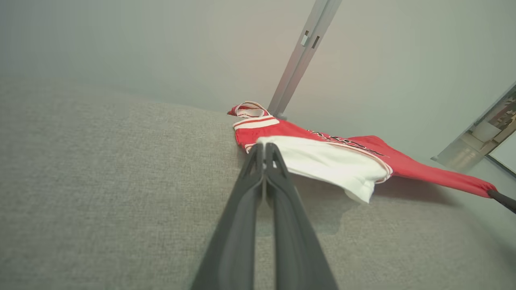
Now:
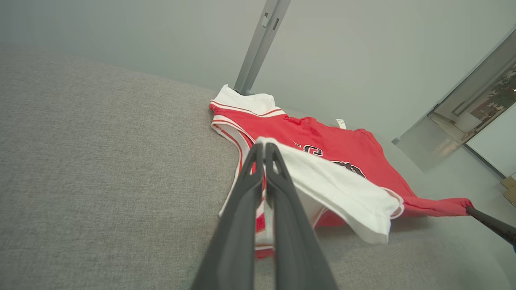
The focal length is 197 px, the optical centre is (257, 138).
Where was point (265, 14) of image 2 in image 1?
[305, 32]
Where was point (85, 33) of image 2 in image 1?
[108, 58]
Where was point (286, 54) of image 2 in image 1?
[324, 74]
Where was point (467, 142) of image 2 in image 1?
[490, 153]
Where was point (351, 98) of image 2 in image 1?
[389, 117]
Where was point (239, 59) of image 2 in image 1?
[274, 80]
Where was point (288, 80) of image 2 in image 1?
[323, 101]
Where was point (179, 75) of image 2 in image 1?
[208, 100]
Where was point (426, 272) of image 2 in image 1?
out of view
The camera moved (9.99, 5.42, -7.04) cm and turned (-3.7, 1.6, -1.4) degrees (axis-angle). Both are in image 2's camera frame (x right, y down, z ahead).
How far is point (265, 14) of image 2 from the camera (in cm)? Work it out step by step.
In image 1: (305, 32)
Lens distortion: small
With the camera's turn undone = (305, 32) rotated by (3.7, -1.6, 1.4) degrees = (304, 17)
Disparity in x = 304 - 265 = 39 px
Pixels from centre = 304 - 257 = 47 px
Depth = (focal length × move right - pixels from centre × move ahead) / disparity = (197 × 9.99 - 47 × (-7.04)) / 39 = (1968.03 - (-330.88)) / 39 = 2298.91 / 39 = 58.9 cm
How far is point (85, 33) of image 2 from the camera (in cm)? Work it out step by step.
In image 1: (108, 58)
Lens distortion: too large to triangulate
Depth by eye ≈ 51.3 cm
